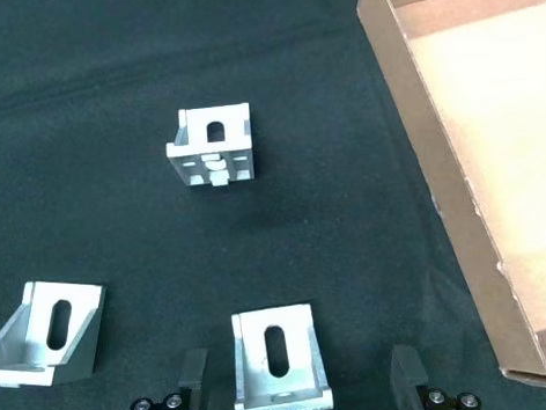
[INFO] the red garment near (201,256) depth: not in the image
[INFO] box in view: 1
